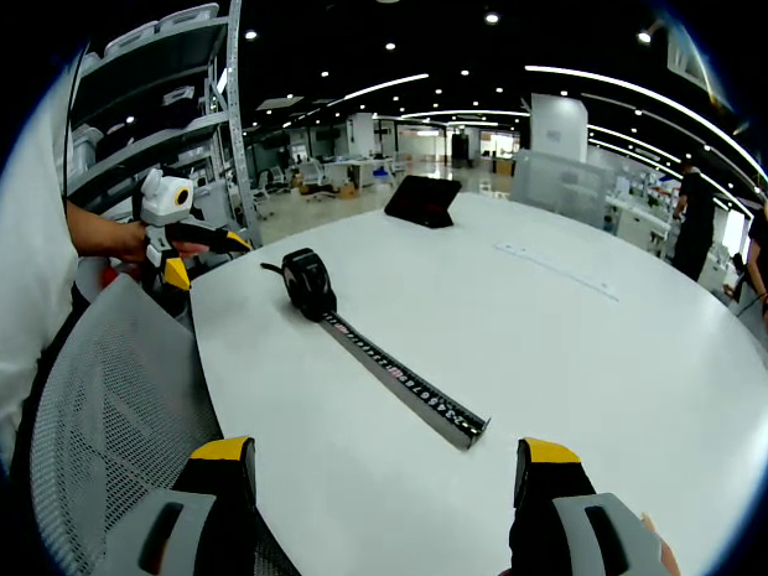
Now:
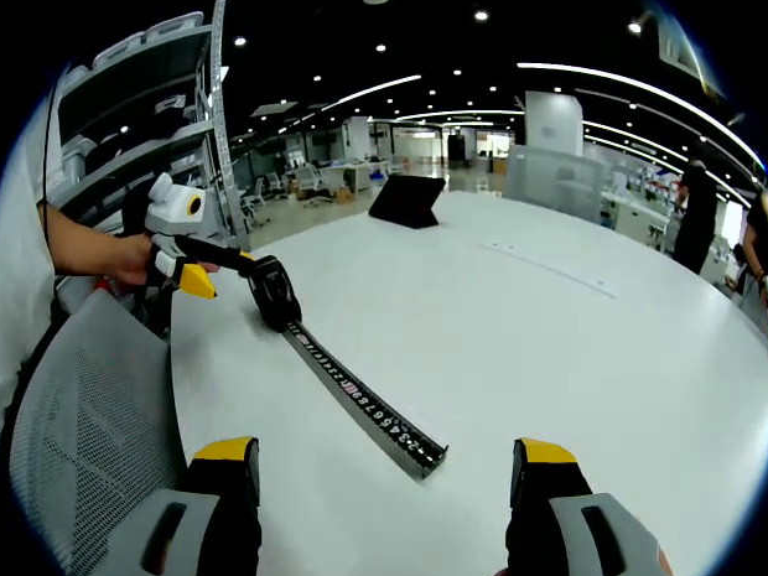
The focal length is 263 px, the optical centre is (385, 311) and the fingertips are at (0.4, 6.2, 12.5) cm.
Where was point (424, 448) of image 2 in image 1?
[468, 422]
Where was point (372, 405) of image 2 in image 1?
[418, 387]
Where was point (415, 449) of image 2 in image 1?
[460, 423]
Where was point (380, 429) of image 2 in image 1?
[429, 407]
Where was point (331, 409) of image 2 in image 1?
[377, 392]
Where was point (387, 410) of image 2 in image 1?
[432, 391]
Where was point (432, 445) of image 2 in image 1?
[475, 419]
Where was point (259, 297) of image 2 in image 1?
[295, 288]
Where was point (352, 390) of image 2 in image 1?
[398, 374]
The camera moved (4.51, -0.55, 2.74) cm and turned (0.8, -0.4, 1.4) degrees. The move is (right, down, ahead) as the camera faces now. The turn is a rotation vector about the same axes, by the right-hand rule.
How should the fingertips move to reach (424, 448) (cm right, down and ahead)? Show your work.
In image 1: (468, 422)
Lens distortion: too large to triangulate
Estimated depth ≈ 17.0 cm
Right of the camera ≈ 2.8 cm
Down from the camera ≈ 9.9 cm
From the fingertips = (right, down, depth) − fingertips = (2.8, 9.9, 17.0) − (0.4, 6.2, 12.5) = (2.4, 3.7, 4.5) cm
Between the fingers? no
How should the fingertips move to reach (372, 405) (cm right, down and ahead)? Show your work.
In image 1: (418, 387)
Lens distortion: small
Corrected for the turn = (418, 387) rotated by (-0.8, 0.4, -1.4) degrees = (422, 390)
Parallax in x = 422 − 372 = 50 px
Pixels from centre = 422 − 385 = 37 px
Depth = (focal length × move right − pixels from centre × move ahead) / parallax = (263 × 4.51 − 37 × 2.74) / 50 = (1186.13 − 101.38) / 50 = 1084.75 / 50 = 21.7 cm
Right of the camera ≈ -1.2 cm
Down from the camera ≈ 8.2 cm
From the fingertips = (right, down, depth) − fingertips = (-1.2, 8.2, 21.7) − (0.4, 6.2, 12.5) = (-1.6, 2.0, 9.2) cm
Between the fingers? no
